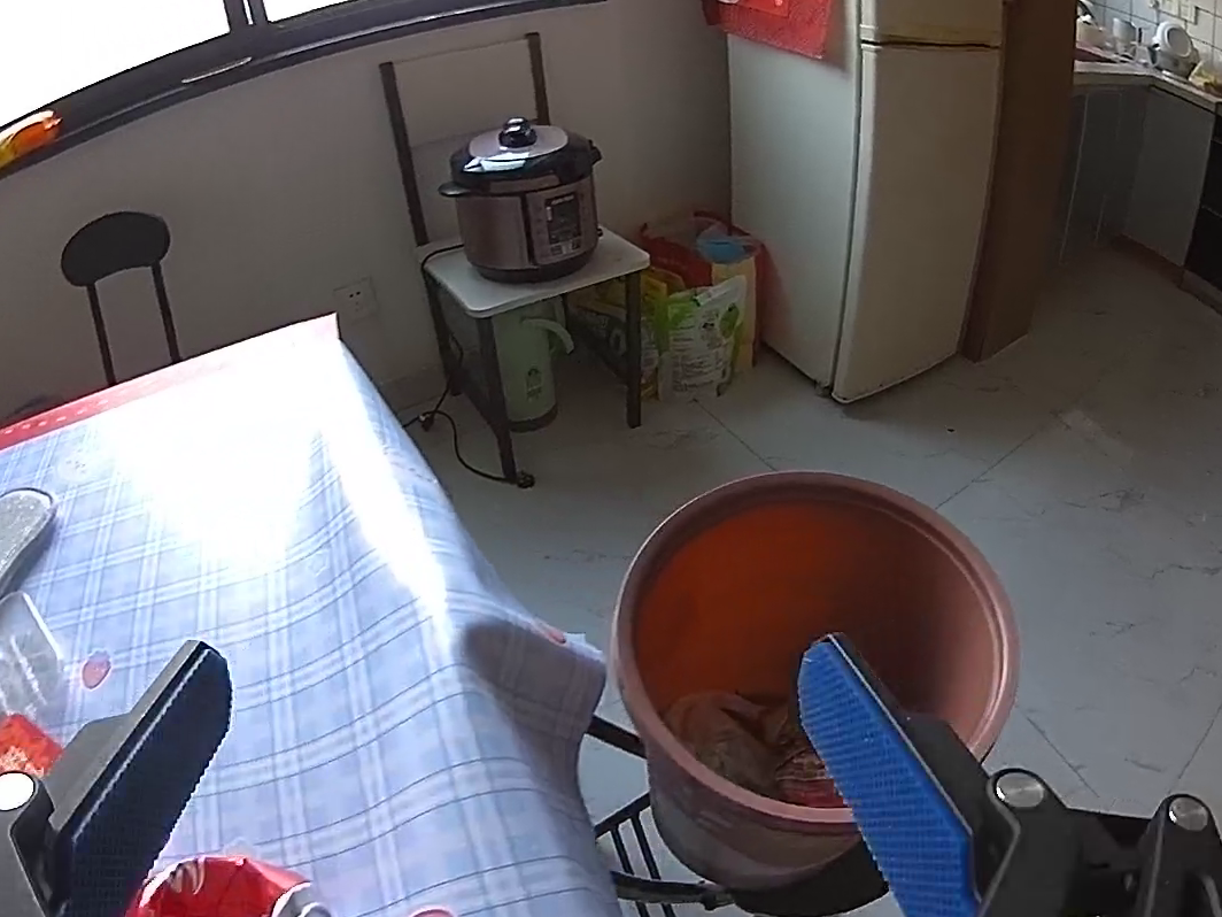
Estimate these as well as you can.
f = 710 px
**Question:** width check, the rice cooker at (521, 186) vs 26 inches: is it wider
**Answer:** No

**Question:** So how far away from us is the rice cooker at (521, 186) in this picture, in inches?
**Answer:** In camera coordinates, the rice cooker at (521, 186) has a depth of 46.6 inches.

